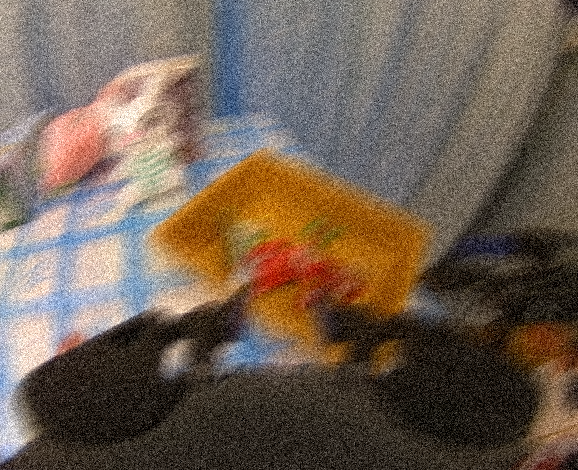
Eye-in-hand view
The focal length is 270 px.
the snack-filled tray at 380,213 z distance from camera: 13.4 inches
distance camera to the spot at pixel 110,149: 13.5 inches
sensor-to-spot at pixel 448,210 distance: 40.3 inches
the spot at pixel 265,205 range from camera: 16.2 inches
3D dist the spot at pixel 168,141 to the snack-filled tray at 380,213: 12.5 inches
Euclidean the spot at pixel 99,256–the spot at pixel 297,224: 11.5 inches
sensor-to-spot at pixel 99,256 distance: 12.5 inches
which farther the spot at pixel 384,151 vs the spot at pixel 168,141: the spot at pixel 384,151
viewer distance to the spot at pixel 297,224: 15.5 inches
